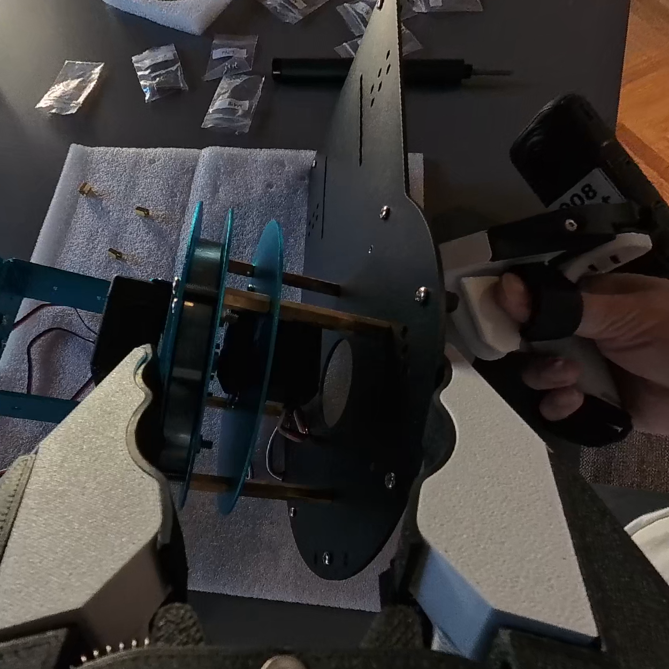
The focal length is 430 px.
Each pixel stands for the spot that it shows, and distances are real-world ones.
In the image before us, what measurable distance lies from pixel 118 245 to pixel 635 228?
317mm

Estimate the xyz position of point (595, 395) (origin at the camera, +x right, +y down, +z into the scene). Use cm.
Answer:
(13.0, 3.4, 22.8)

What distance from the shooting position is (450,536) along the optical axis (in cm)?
6.9

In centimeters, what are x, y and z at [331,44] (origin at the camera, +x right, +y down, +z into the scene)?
(-0.7, -24.6, 40.9)

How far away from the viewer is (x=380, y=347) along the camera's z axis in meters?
0.147

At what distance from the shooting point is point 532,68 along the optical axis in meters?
0.393

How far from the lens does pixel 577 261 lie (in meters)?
0.233

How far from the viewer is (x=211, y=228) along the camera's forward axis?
1.047 feet

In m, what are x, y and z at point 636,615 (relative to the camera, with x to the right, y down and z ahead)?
(0.042, 0.040, 0.060)

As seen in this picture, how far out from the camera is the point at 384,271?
0.526 feet

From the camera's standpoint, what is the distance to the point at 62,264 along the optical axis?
30.6 centimetres

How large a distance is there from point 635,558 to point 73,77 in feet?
1.646

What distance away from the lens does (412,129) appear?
365mm

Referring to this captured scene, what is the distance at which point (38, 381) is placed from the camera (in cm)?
26.4
